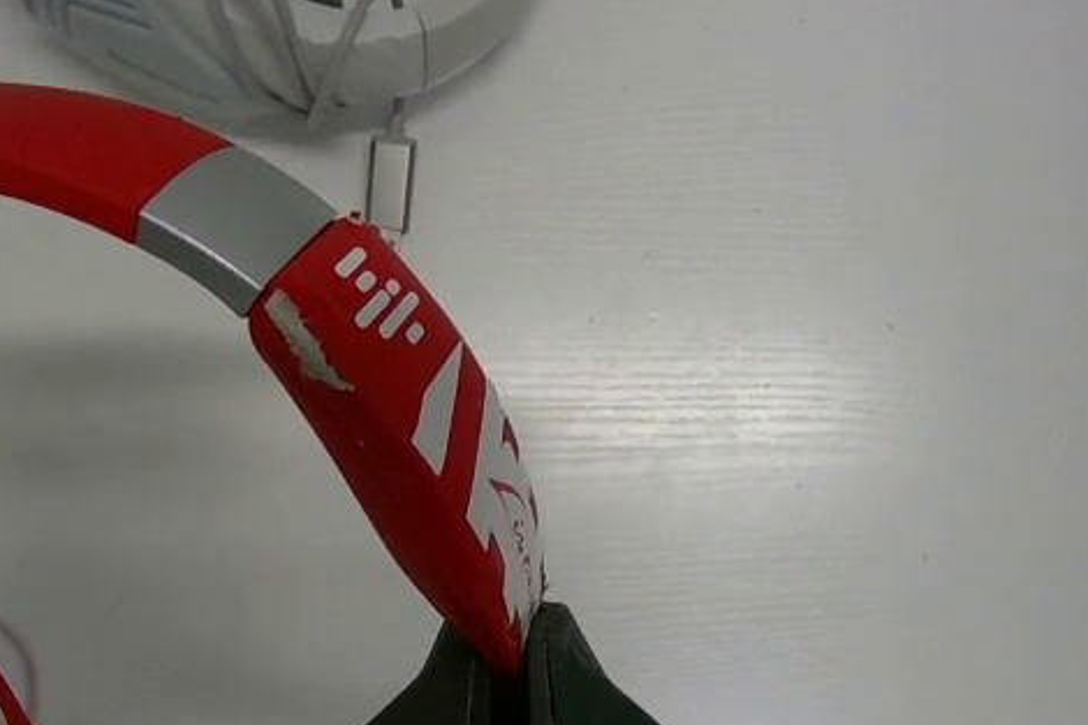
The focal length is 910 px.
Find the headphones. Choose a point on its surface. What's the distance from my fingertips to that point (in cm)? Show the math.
Where the fingertips would meet: at (511, 619), depth ≈ 14.9 cm
Headphones: at (230, 22), depth ≈ 28.5 cm
Ahead = object depth − fingertip depth = 28.5 − 14.9 = 13.6 cm
Right of the fingertips ≈ -9.1 cm
Down from the fingertips ≈ -16.8 cm
Distance = √(ahead² + right² + down²) = √(13.6² + (-9.1)² + (-16.8)²) = 23.5 cm
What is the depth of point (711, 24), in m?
0.368
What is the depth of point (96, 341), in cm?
36.4
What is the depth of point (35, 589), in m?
0.368
